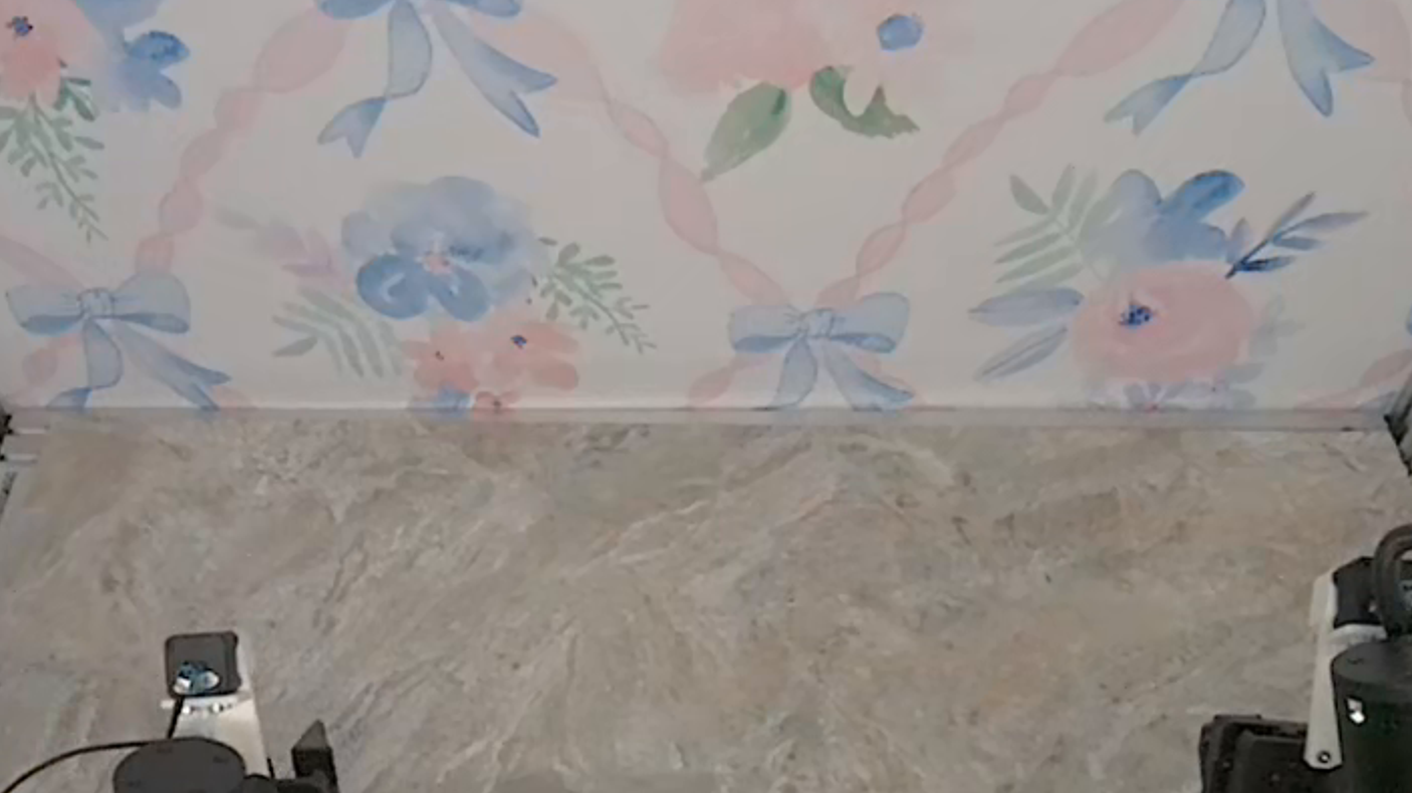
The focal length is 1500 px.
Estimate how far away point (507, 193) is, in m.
1.122
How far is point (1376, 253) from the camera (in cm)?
116.9
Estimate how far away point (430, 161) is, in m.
1.097
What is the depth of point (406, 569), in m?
1.153
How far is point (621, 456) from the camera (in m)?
1.228
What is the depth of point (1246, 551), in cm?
117.1
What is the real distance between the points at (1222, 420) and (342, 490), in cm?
74.6
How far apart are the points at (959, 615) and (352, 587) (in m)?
0.458
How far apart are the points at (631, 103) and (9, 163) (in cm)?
45.7
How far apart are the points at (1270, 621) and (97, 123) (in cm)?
93.4
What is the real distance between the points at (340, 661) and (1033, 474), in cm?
57.5
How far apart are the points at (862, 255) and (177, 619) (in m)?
0.596
